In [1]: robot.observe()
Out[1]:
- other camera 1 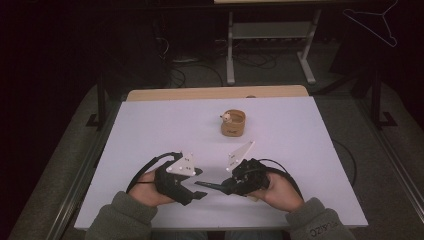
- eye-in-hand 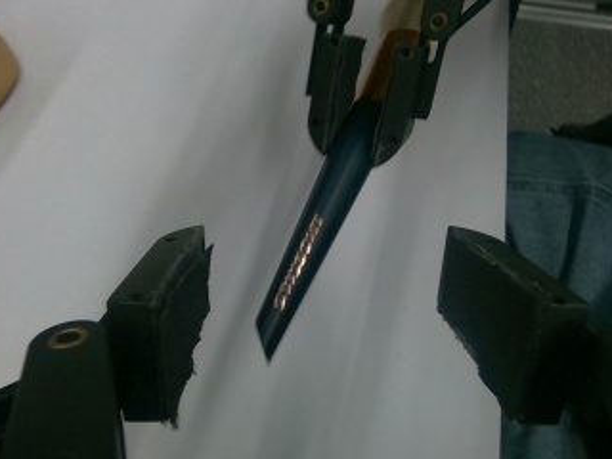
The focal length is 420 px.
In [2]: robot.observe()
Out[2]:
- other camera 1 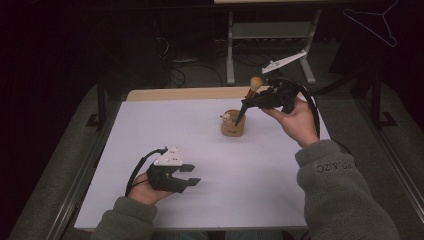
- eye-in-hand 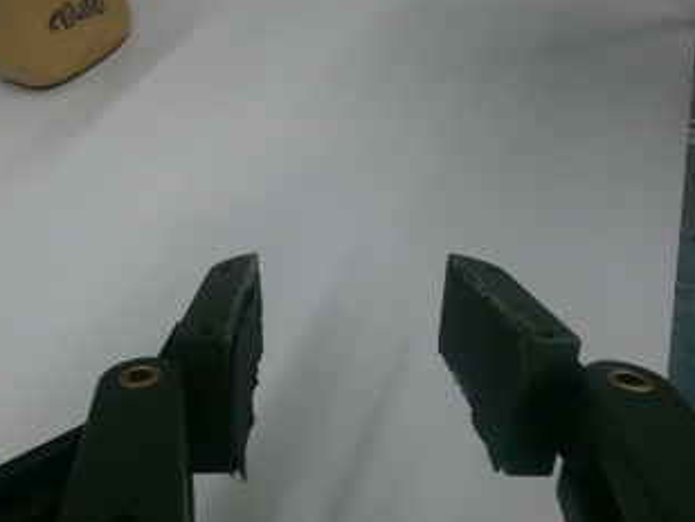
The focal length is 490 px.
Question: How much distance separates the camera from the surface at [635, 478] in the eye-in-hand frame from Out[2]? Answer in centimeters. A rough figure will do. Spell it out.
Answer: six centimetres

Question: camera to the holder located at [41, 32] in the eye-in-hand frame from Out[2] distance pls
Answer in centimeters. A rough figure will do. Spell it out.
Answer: twenty-two centimetres

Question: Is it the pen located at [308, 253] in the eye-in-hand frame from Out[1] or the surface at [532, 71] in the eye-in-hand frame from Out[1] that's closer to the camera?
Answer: the pen located at [308, 253] in the eye-in-hand frame from Out[1]

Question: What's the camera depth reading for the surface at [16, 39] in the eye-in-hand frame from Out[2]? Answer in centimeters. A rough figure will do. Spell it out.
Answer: twenty-two centimetres

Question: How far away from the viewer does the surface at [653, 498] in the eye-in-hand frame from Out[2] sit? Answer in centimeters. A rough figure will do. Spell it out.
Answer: five centimetres

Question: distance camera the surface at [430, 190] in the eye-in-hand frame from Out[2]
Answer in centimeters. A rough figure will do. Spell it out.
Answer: twenty-three centimetres

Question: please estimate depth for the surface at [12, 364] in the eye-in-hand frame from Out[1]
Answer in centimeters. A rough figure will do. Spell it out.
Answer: nineteen centimetres

